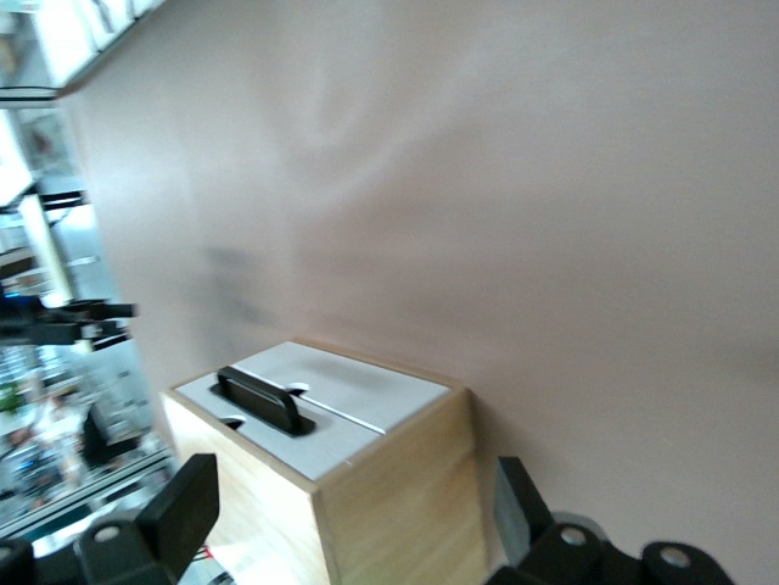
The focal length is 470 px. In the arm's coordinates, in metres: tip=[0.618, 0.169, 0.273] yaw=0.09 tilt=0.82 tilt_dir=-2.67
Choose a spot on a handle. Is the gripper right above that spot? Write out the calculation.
Handle: at (263, 400)
Going straight down, the gripper lands at: (635, 272)
Gap right in the image ~ -0.286 m
Gap up in the image ~ -0.169 m
Image right, in the arm's axes = (cos(yaw), sin(yaw)) = (cos(0.09), sin(0.09)) = (0.996, 0.090)
Image up, in the arm's axes = (-sin(yaw), cos(yaw)) = (-0.090, 0.996)
Move = gap right * image right + gap up * image up = -0.286 * (0.996, 0.090) + (-0.169) * (-0.090, 0.996) = (-0.270, -0.194) m
New position = tip + move = (0.618, 0.169) + (-0.270, -0.194) = (0.348, -0.025) m
Distance to move = sqrt((-0.270)**2 + (-0.194)**2) = 0.332 m
Lined up (within 0.02 m)? 0.332 >= 0.02, so no
